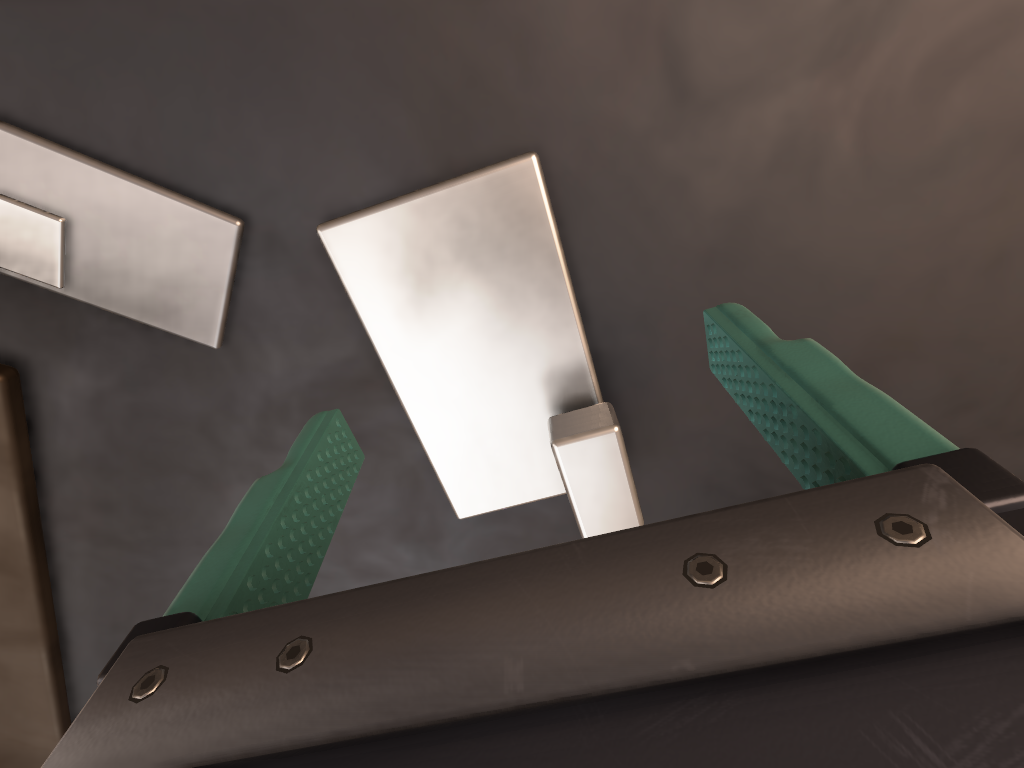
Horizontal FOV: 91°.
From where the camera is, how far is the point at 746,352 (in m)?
0.116

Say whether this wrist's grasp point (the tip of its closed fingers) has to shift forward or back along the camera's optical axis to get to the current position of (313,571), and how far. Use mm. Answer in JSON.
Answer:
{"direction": "back", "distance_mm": 32}

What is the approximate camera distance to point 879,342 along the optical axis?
0.738ft

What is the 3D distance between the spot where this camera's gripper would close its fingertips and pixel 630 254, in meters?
0.088

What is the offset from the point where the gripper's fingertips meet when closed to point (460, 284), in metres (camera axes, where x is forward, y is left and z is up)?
(0.051, 0.024, 0.042)

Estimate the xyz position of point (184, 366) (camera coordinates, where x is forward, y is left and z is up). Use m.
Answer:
(0.226, 0.147, 0.008)

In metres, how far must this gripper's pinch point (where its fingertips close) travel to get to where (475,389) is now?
0.077

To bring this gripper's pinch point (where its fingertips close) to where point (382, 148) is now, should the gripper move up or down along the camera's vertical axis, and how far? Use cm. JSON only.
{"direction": "up", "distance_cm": 8.8}

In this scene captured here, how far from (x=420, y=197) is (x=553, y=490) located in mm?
152

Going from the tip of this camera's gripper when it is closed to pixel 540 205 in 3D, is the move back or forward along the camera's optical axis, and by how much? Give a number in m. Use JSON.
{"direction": "forward", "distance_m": 0.036}

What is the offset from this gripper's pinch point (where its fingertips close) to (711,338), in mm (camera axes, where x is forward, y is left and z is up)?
(-13, -53, 14)

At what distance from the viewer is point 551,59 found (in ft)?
0.564

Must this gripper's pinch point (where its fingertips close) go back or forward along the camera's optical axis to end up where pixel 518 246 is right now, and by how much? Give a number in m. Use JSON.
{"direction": "forward", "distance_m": 0.044}

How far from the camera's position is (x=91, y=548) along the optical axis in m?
0.279

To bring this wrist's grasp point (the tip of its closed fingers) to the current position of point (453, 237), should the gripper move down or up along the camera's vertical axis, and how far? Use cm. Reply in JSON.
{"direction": "up", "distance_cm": 5.8}

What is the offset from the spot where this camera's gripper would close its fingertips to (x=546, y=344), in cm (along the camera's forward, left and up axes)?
(6.4, -1.2, 1.8)

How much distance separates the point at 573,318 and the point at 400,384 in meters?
0.082

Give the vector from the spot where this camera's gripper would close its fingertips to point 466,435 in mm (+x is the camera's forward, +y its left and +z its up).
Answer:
(86, 24, -23)

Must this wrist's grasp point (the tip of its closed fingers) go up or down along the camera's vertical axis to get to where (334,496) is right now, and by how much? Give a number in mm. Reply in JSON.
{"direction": "down", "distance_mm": 29}

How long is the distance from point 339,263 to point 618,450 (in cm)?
13.6
